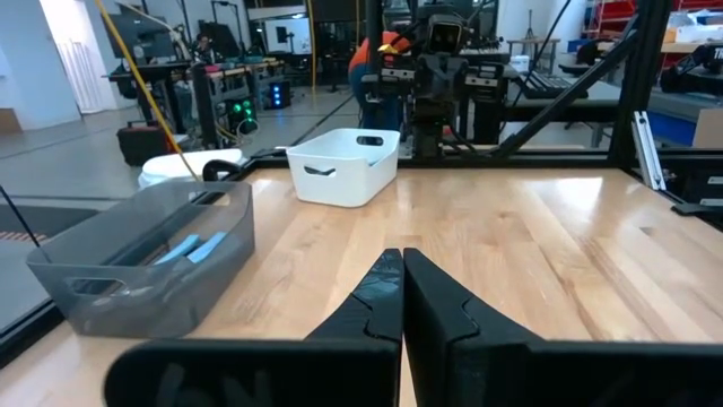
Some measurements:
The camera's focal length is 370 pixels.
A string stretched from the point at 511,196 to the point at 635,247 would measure seven inches.
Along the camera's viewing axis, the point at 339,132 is twenty-nine inches out.
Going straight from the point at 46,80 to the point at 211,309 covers two hundred twenty-three inches.
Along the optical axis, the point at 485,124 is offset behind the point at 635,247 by twenty-four inches.
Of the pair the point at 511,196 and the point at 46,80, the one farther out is the point at 46,80.
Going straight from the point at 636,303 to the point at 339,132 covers twenty-one inches.
